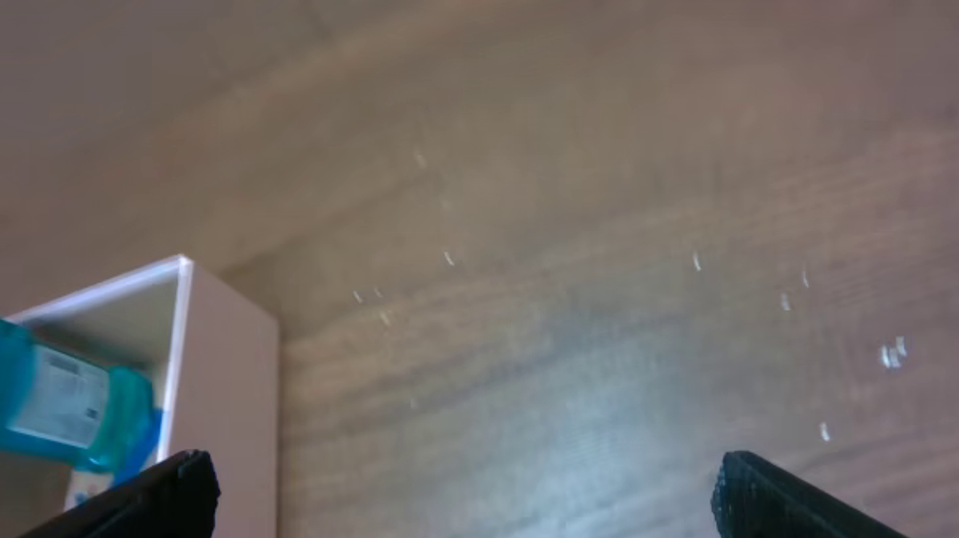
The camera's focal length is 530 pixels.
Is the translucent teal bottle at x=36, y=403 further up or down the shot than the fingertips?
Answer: up
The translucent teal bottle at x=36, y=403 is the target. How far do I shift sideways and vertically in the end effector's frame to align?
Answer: left 268 millimeters, down 131 millimeters
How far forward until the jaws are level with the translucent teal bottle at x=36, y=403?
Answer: 195 millimeters
